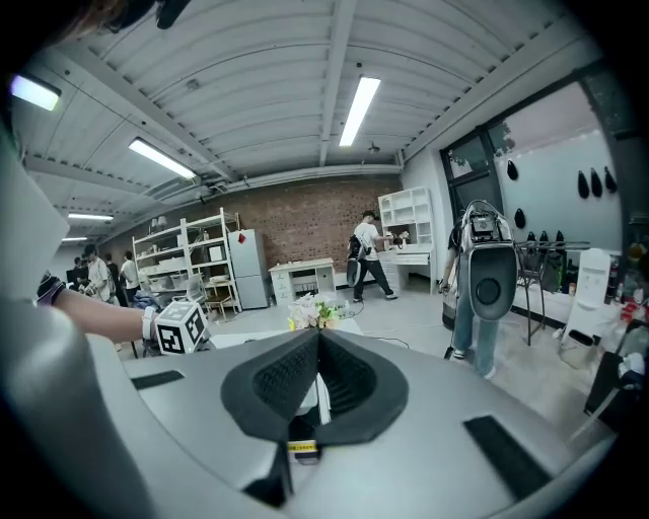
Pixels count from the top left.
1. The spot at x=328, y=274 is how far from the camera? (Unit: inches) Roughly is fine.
Roughly 117 in
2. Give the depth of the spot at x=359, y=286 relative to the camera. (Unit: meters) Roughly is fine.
Roughly 2.61 m
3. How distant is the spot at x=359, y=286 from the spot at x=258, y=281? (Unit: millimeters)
Roughly 1862 mm
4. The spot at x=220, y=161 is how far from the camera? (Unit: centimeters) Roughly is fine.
Roughly 232 cm
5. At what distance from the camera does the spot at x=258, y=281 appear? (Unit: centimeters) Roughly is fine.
Roughly 275 cm
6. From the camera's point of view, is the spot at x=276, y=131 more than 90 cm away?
Yes
